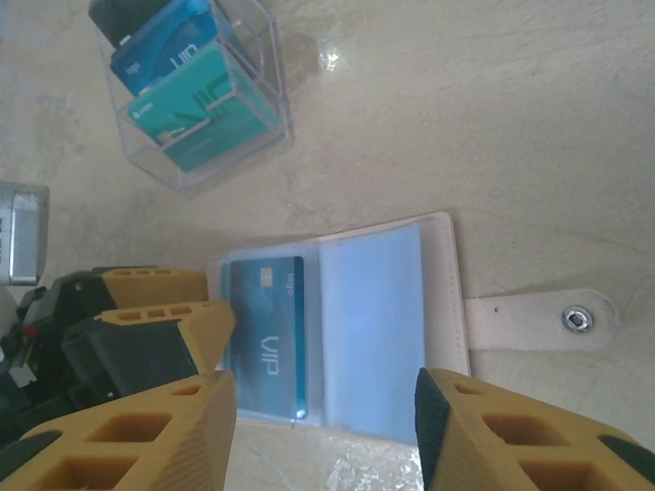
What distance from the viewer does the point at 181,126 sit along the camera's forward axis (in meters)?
0.26

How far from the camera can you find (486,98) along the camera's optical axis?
0.617 feet

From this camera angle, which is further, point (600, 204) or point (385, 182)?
point (385, 182)

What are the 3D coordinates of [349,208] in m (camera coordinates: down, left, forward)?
(-0.019, -0.013, 0.222)

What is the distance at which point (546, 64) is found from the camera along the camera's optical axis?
176 mm

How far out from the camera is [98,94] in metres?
0.39

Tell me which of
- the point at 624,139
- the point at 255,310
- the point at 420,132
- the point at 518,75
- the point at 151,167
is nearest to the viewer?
the point at 624,139

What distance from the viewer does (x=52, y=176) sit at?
427mm

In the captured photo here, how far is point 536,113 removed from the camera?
0.17 m

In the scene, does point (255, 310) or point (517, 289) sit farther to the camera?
point (255, 310)

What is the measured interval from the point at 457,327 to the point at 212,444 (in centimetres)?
13.3

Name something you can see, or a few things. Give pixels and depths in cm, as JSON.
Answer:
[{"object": "blue credit card", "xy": [266, 338], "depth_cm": 22.8}]

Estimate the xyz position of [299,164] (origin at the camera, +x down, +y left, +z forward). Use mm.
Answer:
(-48, 16, 245)

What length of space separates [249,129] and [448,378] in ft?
0.66

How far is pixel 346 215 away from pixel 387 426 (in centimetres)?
10.9

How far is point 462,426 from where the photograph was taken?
0.219ft

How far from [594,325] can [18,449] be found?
0.18 meters

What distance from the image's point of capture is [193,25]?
0.23 meters
